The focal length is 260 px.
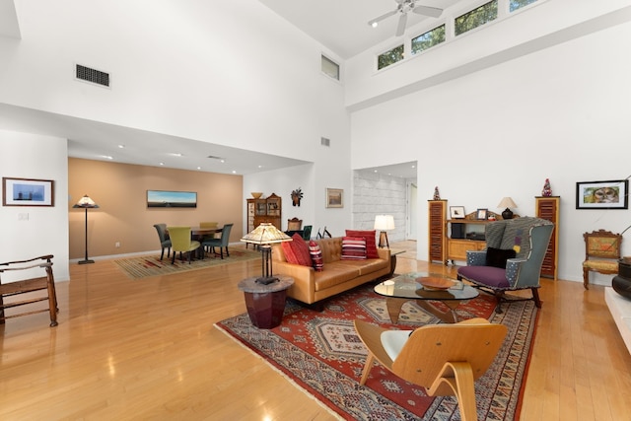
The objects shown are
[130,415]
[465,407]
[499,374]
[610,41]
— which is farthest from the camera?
[610,41]

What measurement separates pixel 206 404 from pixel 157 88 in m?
4.77

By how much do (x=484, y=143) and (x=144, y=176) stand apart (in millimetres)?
8776

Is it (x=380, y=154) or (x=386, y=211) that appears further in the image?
(x=386, y=211)

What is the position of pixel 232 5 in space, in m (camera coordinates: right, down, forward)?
(-1.73, -4.26, 5.48)

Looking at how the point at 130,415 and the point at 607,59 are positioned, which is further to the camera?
the point at 607,59

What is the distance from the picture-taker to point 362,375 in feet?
6.26

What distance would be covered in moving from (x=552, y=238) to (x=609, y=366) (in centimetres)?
328

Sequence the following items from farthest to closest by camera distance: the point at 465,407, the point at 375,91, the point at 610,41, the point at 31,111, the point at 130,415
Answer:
the point at 375,91
the point at 610,41
the point at 31,111
the point at 130,415
the point at 465,407

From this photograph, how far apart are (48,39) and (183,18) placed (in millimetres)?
2104

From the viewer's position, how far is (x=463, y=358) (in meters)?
1.31

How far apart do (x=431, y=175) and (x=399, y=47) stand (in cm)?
350

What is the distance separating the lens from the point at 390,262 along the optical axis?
462 centimetres

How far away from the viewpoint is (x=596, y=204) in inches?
177

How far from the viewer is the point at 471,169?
19.2 ft

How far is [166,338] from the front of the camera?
8.59ft

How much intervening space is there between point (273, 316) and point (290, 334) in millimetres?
260

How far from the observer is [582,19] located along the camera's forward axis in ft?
14.4

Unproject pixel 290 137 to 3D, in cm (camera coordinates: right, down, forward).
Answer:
(-62, -180, 652)

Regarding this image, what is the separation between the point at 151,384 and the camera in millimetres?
1938

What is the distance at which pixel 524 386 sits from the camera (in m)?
1.89

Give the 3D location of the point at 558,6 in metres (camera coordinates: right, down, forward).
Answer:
(4.26, -3.58, 4.62)

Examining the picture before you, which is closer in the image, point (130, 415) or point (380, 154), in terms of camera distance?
point (130, 415)
